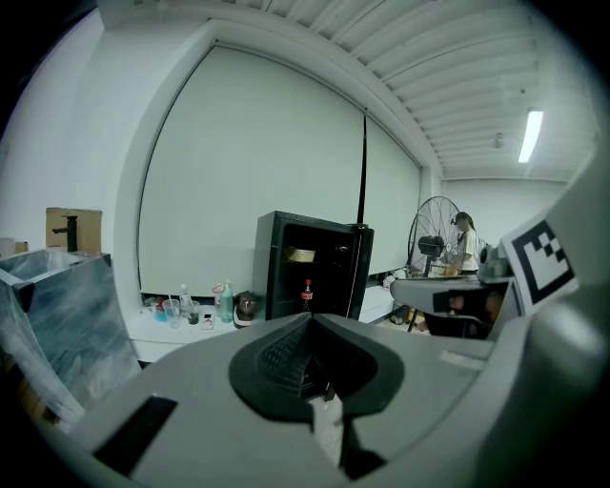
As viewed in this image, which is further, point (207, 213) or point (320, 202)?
point (320, 202)

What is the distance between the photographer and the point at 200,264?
0.778 meters

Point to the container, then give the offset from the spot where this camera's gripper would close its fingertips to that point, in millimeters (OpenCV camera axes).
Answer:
[298, 254], offset (-43, -12, 460)

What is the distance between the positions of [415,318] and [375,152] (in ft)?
6.143

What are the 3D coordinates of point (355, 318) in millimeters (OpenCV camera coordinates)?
(219, 349, 605)

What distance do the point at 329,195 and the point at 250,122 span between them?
2.805 feet

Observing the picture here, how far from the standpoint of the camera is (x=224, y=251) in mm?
848

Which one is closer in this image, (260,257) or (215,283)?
(260,257)

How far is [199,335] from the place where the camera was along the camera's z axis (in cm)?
60.7

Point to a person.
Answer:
(466, 243)

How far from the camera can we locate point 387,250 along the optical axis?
1.772 m

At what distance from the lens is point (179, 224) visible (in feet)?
2.285

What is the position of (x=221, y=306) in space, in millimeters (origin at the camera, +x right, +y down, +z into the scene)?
(-531, 388, 771)

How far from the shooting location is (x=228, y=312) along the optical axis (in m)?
0.792

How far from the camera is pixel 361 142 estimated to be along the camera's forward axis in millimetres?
1366

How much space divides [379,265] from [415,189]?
1.678 m

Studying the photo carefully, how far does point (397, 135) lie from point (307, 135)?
1656 millimetres

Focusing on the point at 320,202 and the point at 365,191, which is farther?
the point at 365,191

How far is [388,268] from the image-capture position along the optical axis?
185.1cm
